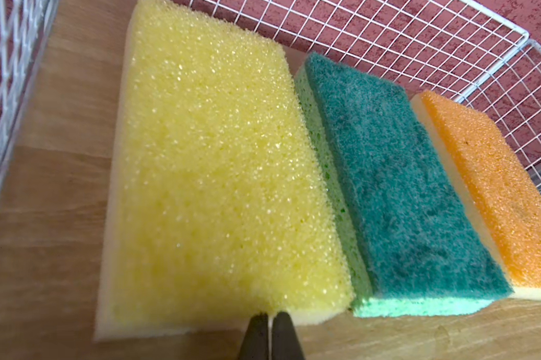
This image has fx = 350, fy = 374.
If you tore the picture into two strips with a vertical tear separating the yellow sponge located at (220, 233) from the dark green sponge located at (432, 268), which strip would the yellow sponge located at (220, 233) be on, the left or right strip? left
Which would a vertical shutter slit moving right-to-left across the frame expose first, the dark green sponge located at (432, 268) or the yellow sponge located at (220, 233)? the dark green sponge
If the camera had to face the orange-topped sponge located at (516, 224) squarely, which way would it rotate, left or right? right
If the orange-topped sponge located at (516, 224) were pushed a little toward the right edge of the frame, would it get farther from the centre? yes
